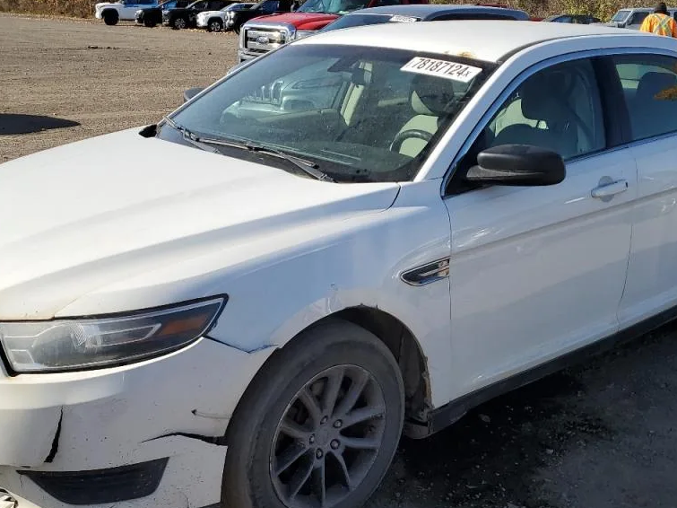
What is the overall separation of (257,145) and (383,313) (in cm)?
102

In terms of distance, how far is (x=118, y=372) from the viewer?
8.60 ft

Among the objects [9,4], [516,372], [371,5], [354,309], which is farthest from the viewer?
[9,4]

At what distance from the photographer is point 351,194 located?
3280 millimetres

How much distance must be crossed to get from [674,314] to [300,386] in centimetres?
252

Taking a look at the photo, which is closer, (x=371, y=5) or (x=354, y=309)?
(x=354, y=309)

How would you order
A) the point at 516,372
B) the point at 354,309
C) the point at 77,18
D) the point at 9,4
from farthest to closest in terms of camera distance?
the point at 9,4
the point at 77,18
the point at 516,372
the point at 354,309

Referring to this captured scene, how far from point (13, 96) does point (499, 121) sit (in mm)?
13651

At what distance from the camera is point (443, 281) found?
3.34m

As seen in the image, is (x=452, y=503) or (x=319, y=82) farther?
(x=319, y=82)

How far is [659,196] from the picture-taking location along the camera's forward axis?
4.29 metres

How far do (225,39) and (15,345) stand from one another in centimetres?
3291

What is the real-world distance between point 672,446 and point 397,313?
1.64 meters

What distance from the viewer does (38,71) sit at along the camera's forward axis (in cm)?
1997

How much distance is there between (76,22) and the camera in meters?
46.3

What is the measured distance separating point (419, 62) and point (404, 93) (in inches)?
8.5

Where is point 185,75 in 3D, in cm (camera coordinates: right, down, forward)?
(-327, -378, 1986)

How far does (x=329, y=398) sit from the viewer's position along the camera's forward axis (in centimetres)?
315

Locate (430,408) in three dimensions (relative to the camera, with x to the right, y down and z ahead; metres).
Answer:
(0.35, 0.58, 3.48)

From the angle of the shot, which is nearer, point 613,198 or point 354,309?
point 354,309

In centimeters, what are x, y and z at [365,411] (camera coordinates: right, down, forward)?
(10, 56, 328)

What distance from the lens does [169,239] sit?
9.68 ft

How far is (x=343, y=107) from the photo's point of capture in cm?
395
